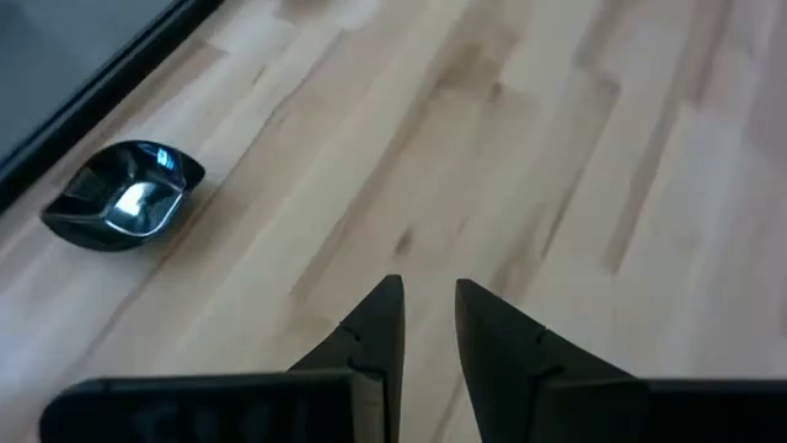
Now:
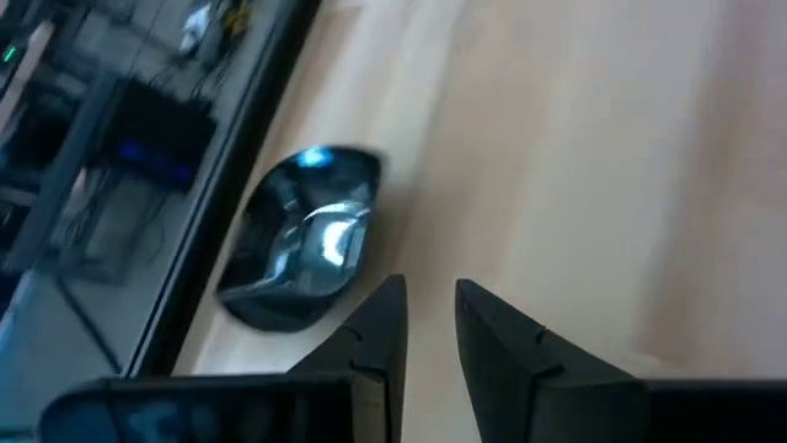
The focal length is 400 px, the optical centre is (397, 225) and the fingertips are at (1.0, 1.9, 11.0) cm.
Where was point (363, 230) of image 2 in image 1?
[174, 204]
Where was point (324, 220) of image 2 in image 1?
[146, 190]
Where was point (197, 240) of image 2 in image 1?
[30, 159]
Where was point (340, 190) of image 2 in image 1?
[170, 180]
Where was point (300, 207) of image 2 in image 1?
[135, 178]
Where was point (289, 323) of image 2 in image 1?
[95, 244]
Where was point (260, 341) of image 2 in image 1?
[65, 249]
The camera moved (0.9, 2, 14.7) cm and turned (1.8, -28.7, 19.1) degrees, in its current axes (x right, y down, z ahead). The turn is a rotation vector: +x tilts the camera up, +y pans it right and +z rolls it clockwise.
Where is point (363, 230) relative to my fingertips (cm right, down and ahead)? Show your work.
Same point in image 1: (174, 204)
Lens distortion: small, but the point shifts too little to triangulate reliably
Depth ≈ 15.4 cm
Right of the camera = (x - centre x) * depth / focal length = (363 - 397) * 15.4 / 400 = -1.3 cm
Down from the camera = (y - centre y) * depth / focal length = (230 - 225) * 15.4 / 400 = 0.2 cm
From the fingertips = (right, down, depth) - fingertips = (-1.3, 0.2, 15.4) - (1.0, 1.9, 11.0) = (-2.3, -1.7, 4.4) cm
Would the fingertips close on that exact spot? no
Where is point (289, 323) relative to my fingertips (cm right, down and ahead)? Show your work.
Same point in image 1: (95, 244)
Lens distortion: small
Without the rotation = (95, 244) rotated by (-1.8, 28.7, -19.1) degrees = (354, 302)
Parallax in x = 354 - 289 = 65 px
Pixels from centre = 354 - 397 = -43 px
Depth = (focal length * move right - pixels from centre * move ahead) / parallax = (400 * 0.9 - (-43) * 14.7) / 65 = (360 - (-632.1)) / 65 = 992.1 / 65 = 15.3 cm
Right of the camera = (x - centre x) * depth / focal length = (289 - 397) * 15.3 / 400 = -4.1 cm
Down from the camera = (y - centre y) * depth / focal length = (323 - 225) * 15.3 / 400 = 3.7 cm
From the fingertips = (right, down, depth) - fingertips = (-4.1, 3.7, 15.3) - (1.0, 1.9, 11.0) = (-5.1, 1.8, 4.3) cm
Would the fingertips close on that exact spot? no
